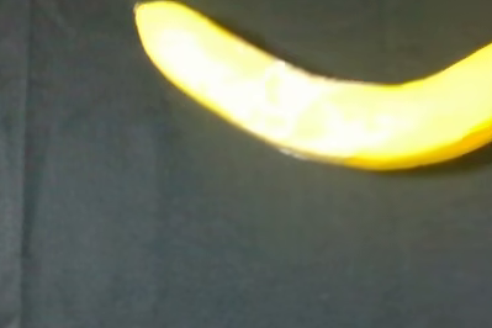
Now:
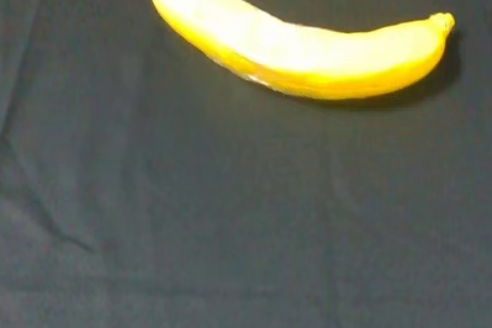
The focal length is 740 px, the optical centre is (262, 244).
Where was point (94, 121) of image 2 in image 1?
[116, 219]
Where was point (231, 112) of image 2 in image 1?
[268, 192]
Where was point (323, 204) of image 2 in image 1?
[398, 317]
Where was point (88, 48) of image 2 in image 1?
[92, 117]
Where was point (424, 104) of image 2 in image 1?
out of view
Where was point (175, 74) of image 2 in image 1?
[196, 143]
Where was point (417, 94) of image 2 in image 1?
out of view
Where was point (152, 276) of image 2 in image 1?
out of view
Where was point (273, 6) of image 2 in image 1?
[301, 22]
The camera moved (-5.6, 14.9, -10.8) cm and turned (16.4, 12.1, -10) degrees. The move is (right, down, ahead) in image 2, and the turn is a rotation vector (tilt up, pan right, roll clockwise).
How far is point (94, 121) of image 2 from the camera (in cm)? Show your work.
In image 1: (116, 219)
Lens distortion: small
Corrected for the turn = (116, 219) rotated by (-16.4, -12.1, 10) degrees = (-75, 398)
Shift in y = 398 - 121 = 277 px
Pixels from centre = 398 - 244 = 154 px
Depth = (focal length * move down - pixels from centre * move ahead) / shift = (740 * 14.9 - 154 * (-10.8)) / 277 = (11026 - (-1663.2)) / 277 = 12689.2 / 277 = 45.8 cm
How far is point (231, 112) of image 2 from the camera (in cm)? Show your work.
In image 1: (268, 192)
Lens distortion: small
Corrected for the turn = (268, 192) rotated by (-16.4, -12.1, 10) degrees = (98, 395)
Shift in y = 395 - 112 = 283 px
Pixels from centre = 395 - 244 = 151 px
Depth = (focal length * move down - pixels from centre * move ahead) / shift = (740 * 14.9 - 151 * (-10.8)) / 283 = (11026 - (-1630.8)) / 283 = 12656.8 / 283 = 44.7 cm
